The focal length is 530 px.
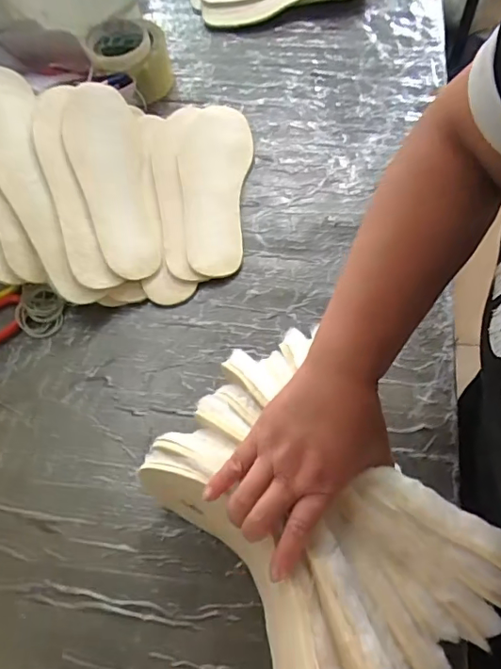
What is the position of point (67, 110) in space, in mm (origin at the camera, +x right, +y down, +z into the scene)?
(-214, -261, 614)

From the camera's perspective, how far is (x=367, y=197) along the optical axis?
643mm

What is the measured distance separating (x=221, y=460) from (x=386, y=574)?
0.489 feet

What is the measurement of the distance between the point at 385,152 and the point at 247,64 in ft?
0.805

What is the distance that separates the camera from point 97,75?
2.219ft

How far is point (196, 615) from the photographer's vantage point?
1.476 ft

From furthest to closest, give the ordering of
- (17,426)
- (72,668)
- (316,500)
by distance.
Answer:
(17,426) → (72,668) → (316,500)

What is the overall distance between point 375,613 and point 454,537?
79 millimetres

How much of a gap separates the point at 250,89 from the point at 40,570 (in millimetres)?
645

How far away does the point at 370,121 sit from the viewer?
2.320 ft

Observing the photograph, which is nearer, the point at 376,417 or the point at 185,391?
the point at 376,417

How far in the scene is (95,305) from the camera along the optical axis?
593 mm

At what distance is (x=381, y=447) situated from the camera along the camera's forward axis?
15.47 inches

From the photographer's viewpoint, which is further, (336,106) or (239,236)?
(336,106)

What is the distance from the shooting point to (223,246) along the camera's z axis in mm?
618

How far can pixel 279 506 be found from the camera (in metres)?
0.377

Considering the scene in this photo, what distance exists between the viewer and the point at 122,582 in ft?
1.527

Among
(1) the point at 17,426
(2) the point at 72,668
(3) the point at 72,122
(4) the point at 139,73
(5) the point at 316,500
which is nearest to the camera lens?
(5) the point at 316,500

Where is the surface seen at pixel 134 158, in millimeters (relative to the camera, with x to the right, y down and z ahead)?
(-142, -215, 644)

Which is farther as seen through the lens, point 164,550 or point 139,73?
point 139,73

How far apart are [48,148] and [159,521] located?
1.369 feet

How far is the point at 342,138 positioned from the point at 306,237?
175mm

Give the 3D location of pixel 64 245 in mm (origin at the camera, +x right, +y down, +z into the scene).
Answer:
(-202, -97, 571)
